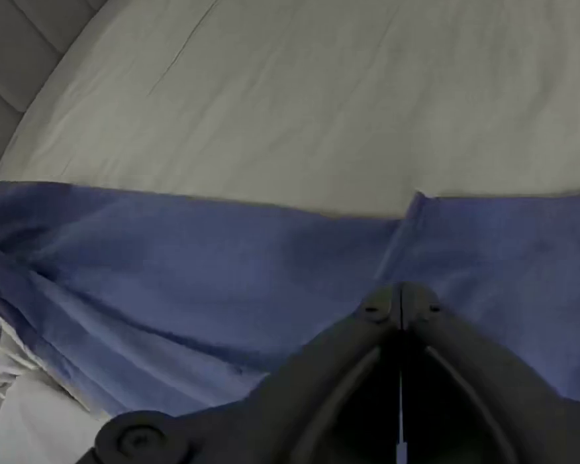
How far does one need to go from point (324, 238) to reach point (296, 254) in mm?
19

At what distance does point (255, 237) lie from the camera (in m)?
0.245

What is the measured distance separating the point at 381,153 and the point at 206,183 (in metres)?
0.139

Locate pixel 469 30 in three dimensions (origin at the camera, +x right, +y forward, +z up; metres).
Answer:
(0.127, 0.222, 0.144)

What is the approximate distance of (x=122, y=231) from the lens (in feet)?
1.045

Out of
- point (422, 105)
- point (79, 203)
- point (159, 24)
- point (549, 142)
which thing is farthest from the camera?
point (159, 24)

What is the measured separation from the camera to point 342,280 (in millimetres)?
201

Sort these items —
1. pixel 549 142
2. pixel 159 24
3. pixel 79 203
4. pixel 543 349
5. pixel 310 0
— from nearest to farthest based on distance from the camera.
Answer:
pixel 543 349 < pixel 549 142 < pixel 310 0 < pixel 79 203 < pixel 159 24

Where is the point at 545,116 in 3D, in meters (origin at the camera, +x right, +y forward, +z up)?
(0.147, 0.174, 0.062)

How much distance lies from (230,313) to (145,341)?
0.075 m

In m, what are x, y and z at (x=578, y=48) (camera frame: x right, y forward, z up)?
(0.187, 0.173, 0.115)

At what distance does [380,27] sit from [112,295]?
30.8cm

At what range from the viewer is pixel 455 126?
0.666 feet

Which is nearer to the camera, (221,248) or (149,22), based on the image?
(221,248)

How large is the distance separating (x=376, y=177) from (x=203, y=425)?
184 millimetres

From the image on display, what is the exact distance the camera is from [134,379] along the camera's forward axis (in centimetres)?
24.4

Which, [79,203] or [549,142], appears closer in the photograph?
[549,142]

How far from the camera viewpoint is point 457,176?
0.193 m

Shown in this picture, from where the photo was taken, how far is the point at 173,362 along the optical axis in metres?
0.233

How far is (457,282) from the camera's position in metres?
0.170

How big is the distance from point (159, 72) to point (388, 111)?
30.5 centimetres

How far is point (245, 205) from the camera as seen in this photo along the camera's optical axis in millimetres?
262
